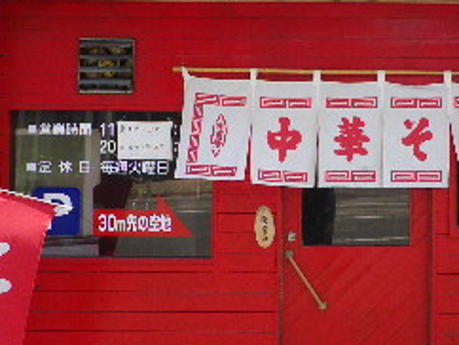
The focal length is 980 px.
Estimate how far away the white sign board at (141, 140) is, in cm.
507.1
